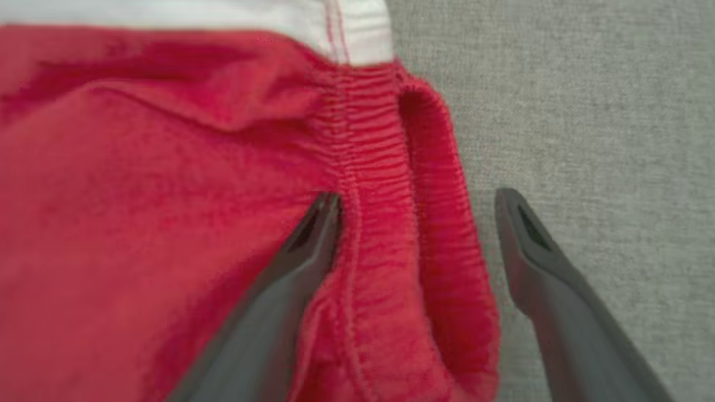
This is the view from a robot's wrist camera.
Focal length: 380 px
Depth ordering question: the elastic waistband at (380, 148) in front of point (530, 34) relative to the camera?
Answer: yes
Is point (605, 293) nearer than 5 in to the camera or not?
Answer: yes
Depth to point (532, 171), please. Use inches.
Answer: 4.2 in
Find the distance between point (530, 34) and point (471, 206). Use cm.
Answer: 6.6 cm
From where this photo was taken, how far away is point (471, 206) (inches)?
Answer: 4.2 in
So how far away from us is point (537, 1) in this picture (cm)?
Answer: 12.5 cm
